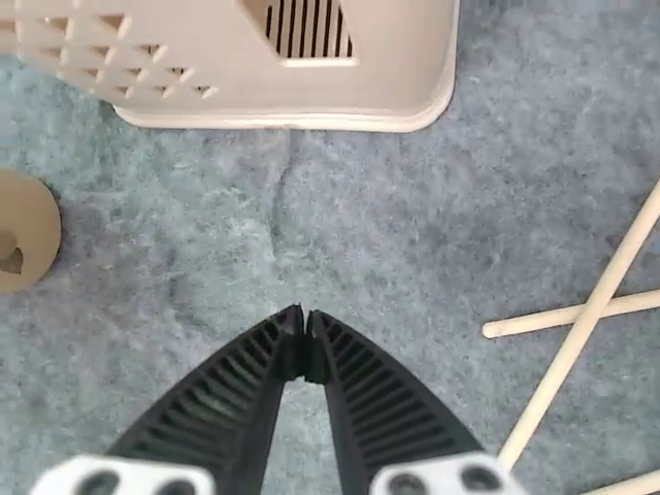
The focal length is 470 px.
### Work out how far pixel (503, 143) is from the camera's viewpoint. Give it in cm.
Pixel (503, 143) appears at a camera distance of 17.8 centimeters.

### From the camera, how far is pixel (22, 206)? Give it in cm.
Pixel (22, 206) has a depth from the camera of 19.6 centimeters.

### How far is pixel (542, 50) from me, looking through this camera? Give it in cm.
In this image, the depth of pixel (542, 50) is roughly 17.6 centimeters.

### How far is pixel (629, 426) from where the picture was taken? Give it in cm.
The distance from the camera to pixel (629, 426) is 16.4 centimeters.

### Pixel (469, 197) vs pixel (151, 216), which is nearer the lens?
Of the two, pixel (469, 197) and pixel (151, 216), the one nearest the camera is pixel (469, 197).

### Roughly how far is pixel (503, 143) from pixel (469, 197) in the actual scene? Give it in cm.
The distance separating pixel (503, 143) and pixel (469, 197) is roughly 2.4 centimeters.

### what is distance of pixel (92, 382) to the camera
Give it in cm.
The range from the camera to pixel (92, 382) is 21.1 centimeters.

